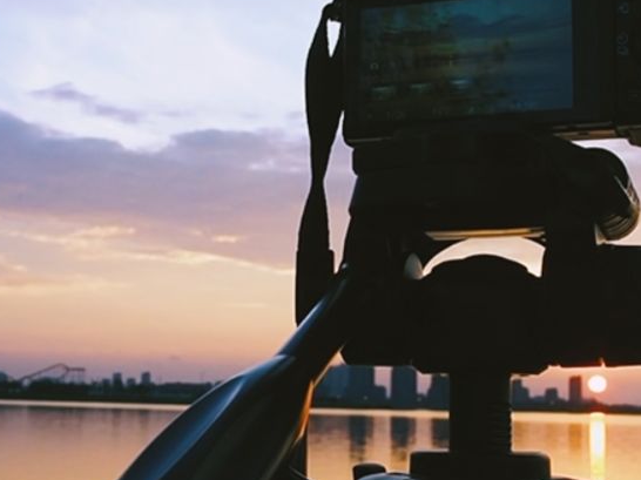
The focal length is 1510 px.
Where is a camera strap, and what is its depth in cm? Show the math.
Position in the image: (322, 153)
Edge pixels: (298, 322), (329, 4)
Span in pixels = sqrt((329 - 298)**2 + (322 - 4)**2) = 320 px
Physical span ~ 10.2 cm
Distance = focal length * physical span / span in pixels = 1510 * 10.2 / 320 = 48.1 cm
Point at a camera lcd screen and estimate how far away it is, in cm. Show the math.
Position in the image: (466, 56)
Edge pixels: (361, 69), (573, 44)
Span in pixels = sqrt((573 - 361)**2 + (69 - 44)**2) = 213 px
Physical span ~ 6.5 cm
Distance = focal length * physical span / span in pixels = 1510 * 6.5 / 213 = 46.1 cm
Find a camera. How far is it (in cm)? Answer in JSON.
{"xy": [539, 22], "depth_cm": 45.3}
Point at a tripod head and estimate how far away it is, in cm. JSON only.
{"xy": [496, 288], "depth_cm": 45.0}
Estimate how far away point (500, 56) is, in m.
0.457
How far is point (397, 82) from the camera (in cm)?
46.9
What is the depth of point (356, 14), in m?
0.478
